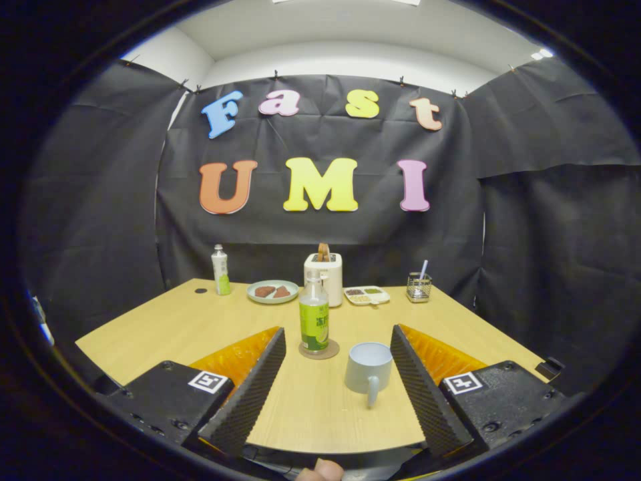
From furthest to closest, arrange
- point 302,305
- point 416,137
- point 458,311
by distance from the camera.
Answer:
point 416,137 > point 458,311 > point 302,305

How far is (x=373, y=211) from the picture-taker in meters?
0.98

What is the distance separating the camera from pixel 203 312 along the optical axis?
1.898ft

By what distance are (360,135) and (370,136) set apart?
2.12 inches

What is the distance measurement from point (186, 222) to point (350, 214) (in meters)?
0.85

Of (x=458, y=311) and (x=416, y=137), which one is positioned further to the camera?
(x=416, y=137)

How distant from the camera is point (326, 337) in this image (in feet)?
1.39

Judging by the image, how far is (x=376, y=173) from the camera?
0.99m

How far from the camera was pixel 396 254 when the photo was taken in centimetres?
99.4

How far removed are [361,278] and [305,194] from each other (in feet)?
1.75

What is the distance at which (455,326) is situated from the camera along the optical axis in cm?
48.8

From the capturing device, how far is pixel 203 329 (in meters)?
0.47

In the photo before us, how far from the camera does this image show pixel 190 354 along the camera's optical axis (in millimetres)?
330

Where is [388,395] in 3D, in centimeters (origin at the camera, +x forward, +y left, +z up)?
(24.7, -10.1, -29.0)

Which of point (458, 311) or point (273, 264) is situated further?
point (273, 264)

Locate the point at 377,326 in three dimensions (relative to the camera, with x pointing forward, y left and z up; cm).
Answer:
(54.1, -15.5, -27.5)

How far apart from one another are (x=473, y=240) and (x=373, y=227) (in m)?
0.58

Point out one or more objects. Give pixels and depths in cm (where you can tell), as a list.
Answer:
- divided snack tray (366, 295): 75.8 cm
- green-label juice bottle (314, 312): 40.3 cm
- pale blue cup (370, 370): 25.4 cm
- wire holder (418, 288)
- round coaster (330, 349): 42.2 cm
- white toaster (328, 276): 67.0 cm
